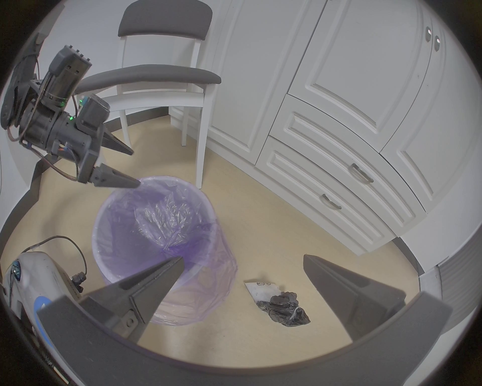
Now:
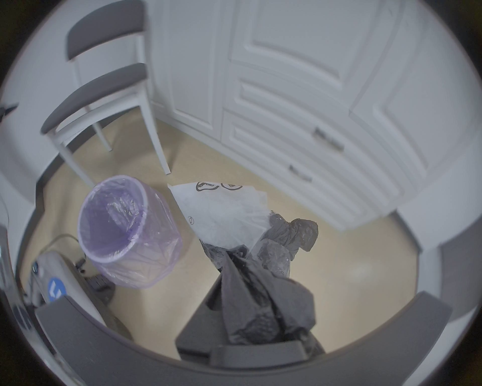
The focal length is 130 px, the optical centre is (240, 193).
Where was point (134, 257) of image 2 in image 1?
[194, 286]
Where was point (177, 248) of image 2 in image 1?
[232, 273]
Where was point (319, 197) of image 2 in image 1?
[344, 224]
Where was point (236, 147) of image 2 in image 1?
[270, 172]
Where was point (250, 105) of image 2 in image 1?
[297, 136]
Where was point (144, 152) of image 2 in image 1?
[170, 162]
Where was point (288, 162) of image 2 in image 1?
[321, 191]
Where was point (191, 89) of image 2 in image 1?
[237, 109]
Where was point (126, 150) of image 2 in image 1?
[149, 155]
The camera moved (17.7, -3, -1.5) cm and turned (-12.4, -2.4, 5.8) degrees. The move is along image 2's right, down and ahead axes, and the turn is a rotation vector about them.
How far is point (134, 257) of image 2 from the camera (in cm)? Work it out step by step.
Match in image 1: (194, 286)
Lens distortion: too large to triangulate
Depth ≈ 21.3 cm
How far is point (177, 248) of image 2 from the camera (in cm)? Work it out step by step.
Match in image 1: (232, 273)
Lens distortion: too large to triangulate
Depth ≈ 31.3 cm
